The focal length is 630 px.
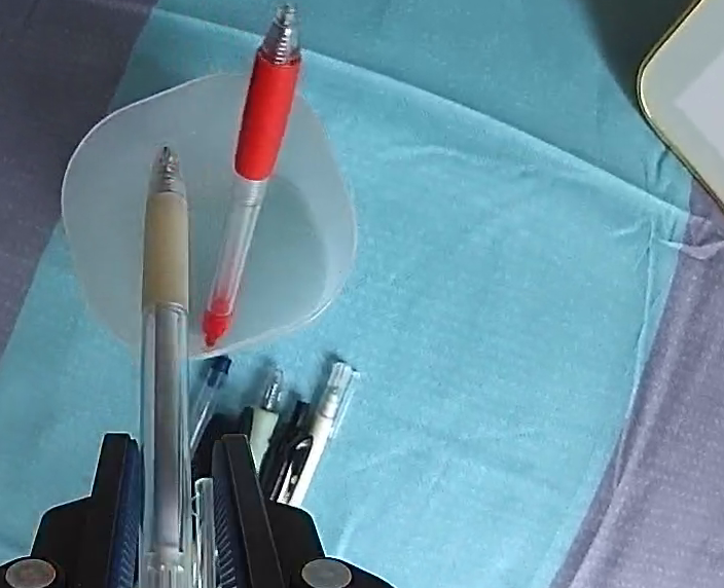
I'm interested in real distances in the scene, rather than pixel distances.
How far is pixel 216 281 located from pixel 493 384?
129mm

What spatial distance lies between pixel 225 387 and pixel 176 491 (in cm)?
12.6

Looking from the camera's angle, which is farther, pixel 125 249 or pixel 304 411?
pixel 304 411

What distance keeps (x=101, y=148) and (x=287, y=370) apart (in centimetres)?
12.0

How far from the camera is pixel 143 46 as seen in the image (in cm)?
24.7

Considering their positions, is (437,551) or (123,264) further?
(437,551)

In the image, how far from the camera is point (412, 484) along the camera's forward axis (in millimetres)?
243

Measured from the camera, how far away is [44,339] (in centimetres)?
23.4

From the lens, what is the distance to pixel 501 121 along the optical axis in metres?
0.26

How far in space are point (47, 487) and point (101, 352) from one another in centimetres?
6.3

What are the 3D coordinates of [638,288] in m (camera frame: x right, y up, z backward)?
(0.121, 0.002, -0.255)

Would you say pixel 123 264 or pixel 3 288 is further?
pixel 3 288

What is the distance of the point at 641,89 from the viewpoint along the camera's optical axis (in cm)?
25.2

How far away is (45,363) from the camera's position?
234 mm

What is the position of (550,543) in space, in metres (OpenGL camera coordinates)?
(0.085, -0.101, -0.245)

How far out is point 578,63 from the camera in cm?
26.2

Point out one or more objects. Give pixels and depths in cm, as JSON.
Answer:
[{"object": "red pen", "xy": [262, 123], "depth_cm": 14.9}, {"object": "beige grip", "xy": [167, 308], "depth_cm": 13.2}, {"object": "frosted plastic cup", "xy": [211, 226], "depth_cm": 16.9}]

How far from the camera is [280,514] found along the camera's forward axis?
3.81 inches
